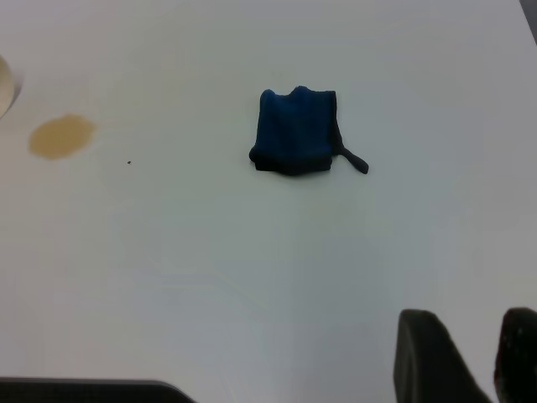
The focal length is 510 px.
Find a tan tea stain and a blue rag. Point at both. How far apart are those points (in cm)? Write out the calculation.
Tan tea stain: pixel (59, 138), depth ≈ 61.3 cm
Blue rag: pixel (299, 138), depth ≈ 58.8 cm
Offset in the image plane ≈ 28.5 cm
Depth offset = 61.3 − 58.8 = 2.5 cm
Distance = √(offset in the image plane² + depth offset²) = √(28.5² + 2.5²) = 28.6 cm
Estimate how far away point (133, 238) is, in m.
0.538
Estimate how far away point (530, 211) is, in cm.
54.6
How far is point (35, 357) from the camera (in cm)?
47.4
